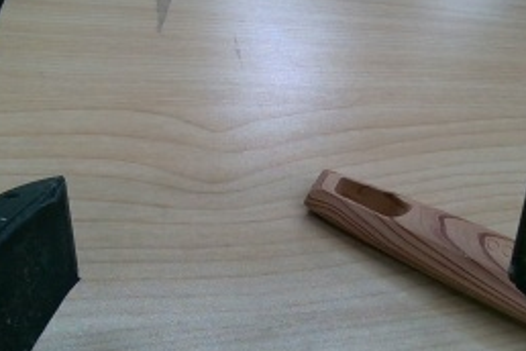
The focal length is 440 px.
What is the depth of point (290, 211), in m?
0.14
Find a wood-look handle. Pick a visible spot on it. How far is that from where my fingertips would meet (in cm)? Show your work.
Where the fingertips would meet: at (286, 193), depth ≈ 11.2 cm
Wood-look handle: at (445, 245), depth ≈ 12.7 cm
Ahead = object depth - fingertip depth = 12.7 - 11.2 = 1.5 cm
Right of the fingertips ≈ 4.7 cm
Down from the fingertips ≈ 1.5 cm
Straight-line distance = sqrt(ahead^2 + right^2 + down^2) = sqrt(1.5^2 + 4.7^2 + 1.5^2) = 5.2 cm
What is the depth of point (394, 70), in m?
0.20
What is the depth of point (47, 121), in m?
0.16
